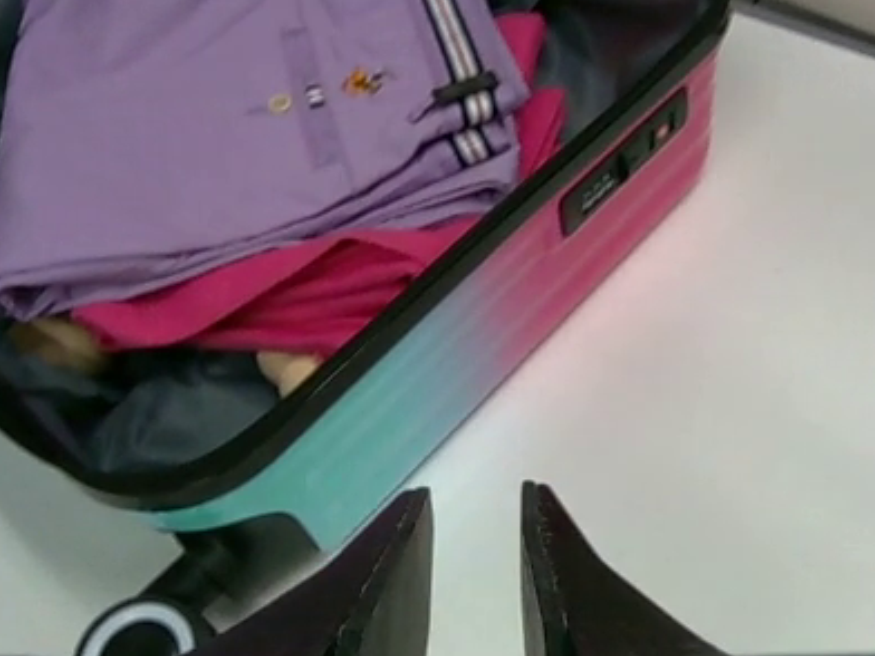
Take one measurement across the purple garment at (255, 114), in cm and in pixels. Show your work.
Actual size: about 28.2 cm
Endpoints: (0, 138), (525, 89)
Size in the image = sqrt((525 - 0)^2 + (138 - 89)^2) = 527 px
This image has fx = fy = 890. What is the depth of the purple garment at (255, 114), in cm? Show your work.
Depth = focal length * actual size / size in the image = 890 * 28.2 / 527 = 47.6 cm
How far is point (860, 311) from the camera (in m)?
0.445
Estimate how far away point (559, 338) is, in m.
0.466
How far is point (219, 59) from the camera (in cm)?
52.6
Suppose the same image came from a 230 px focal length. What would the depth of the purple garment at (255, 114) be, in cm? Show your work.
Depth = focal length * actual size / size in the image = 230 * 28.2 / 527 = 12.3 cm
